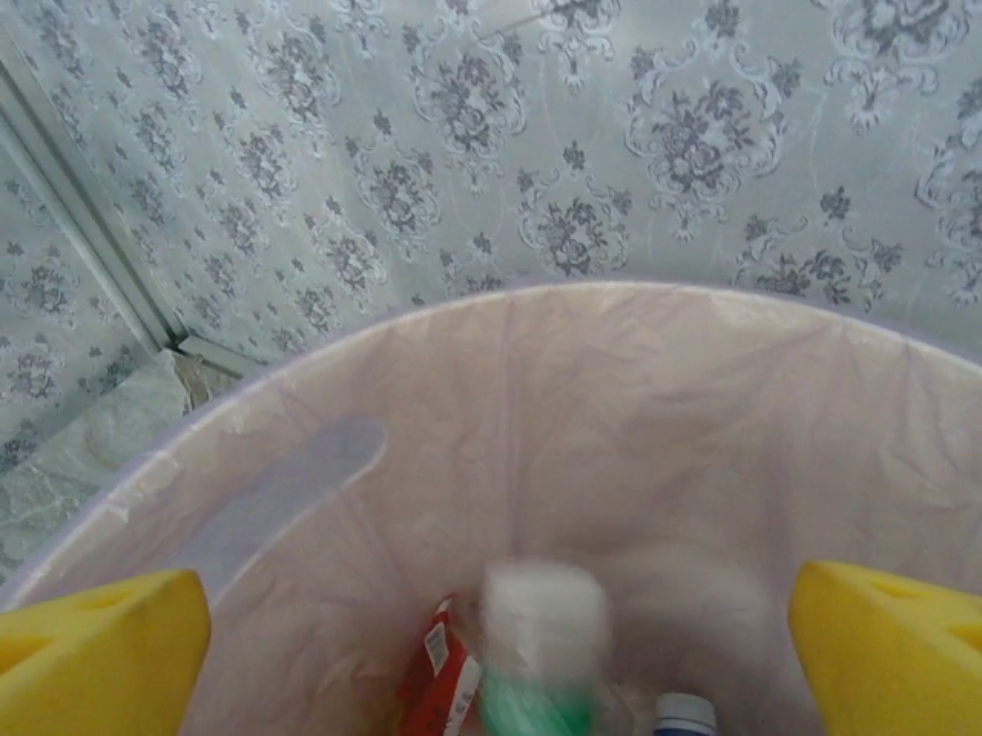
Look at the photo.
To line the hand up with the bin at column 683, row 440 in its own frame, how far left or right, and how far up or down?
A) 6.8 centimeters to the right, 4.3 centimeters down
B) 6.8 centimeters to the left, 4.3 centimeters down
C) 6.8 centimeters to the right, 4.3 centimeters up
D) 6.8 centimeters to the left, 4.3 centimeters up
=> A)
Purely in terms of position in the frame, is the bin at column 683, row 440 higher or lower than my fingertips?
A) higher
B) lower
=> A)
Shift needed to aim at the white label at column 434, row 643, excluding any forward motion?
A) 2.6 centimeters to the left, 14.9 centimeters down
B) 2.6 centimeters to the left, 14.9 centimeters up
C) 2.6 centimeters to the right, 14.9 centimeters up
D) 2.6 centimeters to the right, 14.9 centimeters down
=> A)
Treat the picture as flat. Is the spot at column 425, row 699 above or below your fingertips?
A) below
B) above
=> A)
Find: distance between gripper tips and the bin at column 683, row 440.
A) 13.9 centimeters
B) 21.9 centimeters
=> A)
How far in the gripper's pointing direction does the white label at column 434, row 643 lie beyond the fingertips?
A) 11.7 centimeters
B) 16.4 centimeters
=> A)
